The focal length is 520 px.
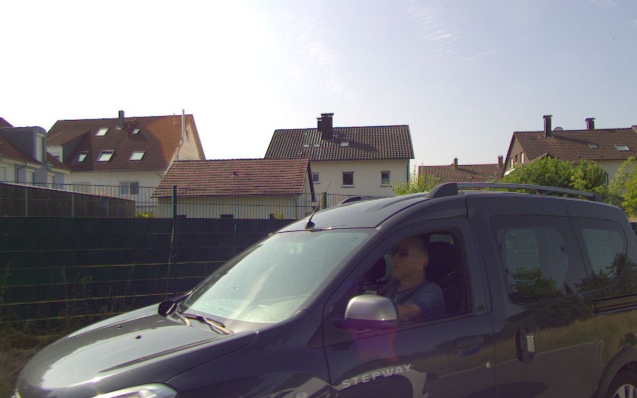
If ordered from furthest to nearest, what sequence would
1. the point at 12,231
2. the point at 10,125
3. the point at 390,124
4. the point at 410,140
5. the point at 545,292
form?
1. the point at 390,124
2. the point at 410,140
3. the point at 10,125
4. the point at 12,231
5. the point at 545,292

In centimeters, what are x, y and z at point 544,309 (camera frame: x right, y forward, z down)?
(135, 315, 64)

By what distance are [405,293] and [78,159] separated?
1923 inches

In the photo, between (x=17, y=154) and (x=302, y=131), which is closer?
(x=17, y=154)

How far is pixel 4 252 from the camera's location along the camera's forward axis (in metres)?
5.91

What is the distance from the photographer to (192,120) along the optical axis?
53401 millimetres

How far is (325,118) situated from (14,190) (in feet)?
101

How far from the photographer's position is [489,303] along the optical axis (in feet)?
8.49

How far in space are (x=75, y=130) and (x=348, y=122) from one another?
87.4 ft

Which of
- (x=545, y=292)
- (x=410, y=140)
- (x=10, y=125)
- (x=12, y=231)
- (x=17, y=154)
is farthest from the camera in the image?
(x=410, y=140)

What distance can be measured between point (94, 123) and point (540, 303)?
55.1 meters

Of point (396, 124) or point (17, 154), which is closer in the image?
point (17, 154)

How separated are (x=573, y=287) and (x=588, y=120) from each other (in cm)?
5607

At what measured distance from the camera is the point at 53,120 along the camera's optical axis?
174 feet

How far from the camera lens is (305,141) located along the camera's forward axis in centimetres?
4787

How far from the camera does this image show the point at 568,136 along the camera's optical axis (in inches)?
1996

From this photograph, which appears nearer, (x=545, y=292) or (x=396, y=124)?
(x=545, y=292)

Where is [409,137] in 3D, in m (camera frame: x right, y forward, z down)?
(8.06, 46.62, -5.20)

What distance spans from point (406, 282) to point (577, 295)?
150 centimetres

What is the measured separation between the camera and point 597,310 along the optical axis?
130 inches

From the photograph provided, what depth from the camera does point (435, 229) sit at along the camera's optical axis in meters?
3.34

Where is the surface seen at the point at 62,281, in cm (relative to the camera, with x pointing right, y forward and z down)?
(-318, 624, 98)

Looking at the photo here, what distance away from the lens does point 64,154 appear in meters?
47.9
